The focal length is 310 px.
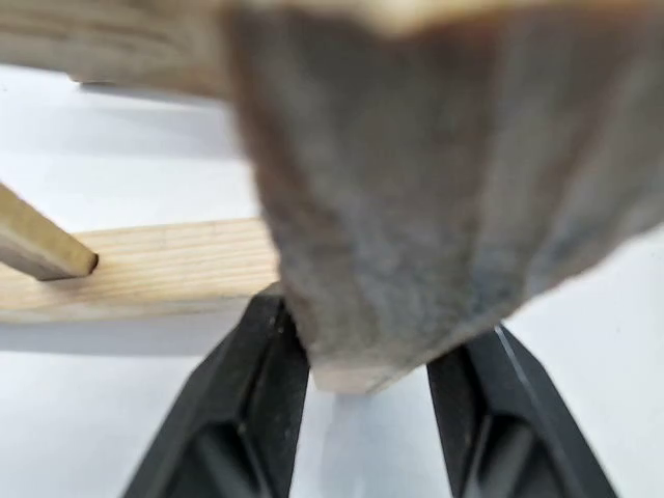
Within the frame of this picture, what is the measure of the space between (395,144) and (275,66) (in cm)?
1.6

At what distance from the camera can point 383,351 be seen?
7.2 cm

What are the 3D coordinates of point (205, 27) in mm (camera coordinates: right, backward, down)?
(-17, -38, -29)

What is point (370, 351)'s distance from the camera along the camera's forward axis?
0.07m

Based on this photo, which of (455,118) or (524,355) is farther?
(524,355)

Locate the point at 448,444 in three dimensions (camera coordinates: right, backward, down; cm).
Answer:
(2.3, -6.8, 3.8)

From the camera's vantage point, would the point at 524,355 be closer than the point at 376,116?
No

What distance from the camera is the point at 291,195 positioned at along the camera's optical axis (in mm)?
44

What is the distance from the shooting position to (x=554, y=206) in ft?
0.14

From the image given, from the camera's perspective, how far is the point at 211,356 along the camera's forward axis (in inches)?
2.45

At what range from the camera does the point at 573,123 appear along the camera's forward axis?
3.6 cm

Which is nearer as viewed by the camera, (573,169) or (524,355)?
(573,169)

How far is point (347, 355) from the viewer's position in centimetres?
7.9

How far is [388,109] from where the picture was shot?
0.118 feet

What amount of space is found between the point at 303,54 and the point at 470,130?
0.02m

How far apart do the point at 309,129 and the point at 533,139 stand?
26 mm

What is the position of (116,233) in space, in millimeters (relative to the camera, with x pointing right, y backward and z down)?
(-93, -129, -13)

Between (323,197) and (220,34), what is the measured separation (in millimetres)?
21

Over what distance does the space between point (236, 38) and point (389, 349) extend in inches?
2.40

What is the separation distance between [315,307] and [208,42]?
43mm

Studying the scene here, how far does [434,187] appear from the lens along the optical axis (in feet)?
0.14
